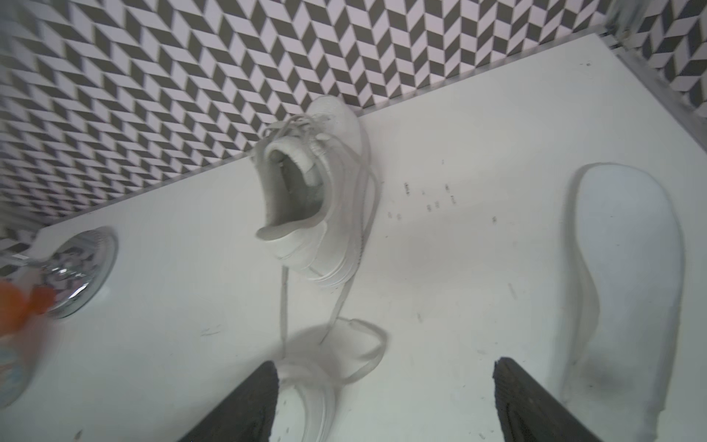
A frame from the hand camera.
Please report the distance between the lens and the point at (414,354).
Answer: I'd say 9.7 inches.
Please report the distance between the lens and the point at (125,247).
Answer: I'd say 17.3 inches.
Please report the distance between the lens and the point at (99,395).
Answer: I'd say 12.7 inches.
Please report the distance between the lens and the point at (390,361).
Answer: I'd say 9.9 inches.
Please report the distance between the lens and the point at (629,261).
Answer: I'd say 9.1 inches.
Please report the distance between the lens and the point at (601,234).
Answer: I'd say 9.7 inches.
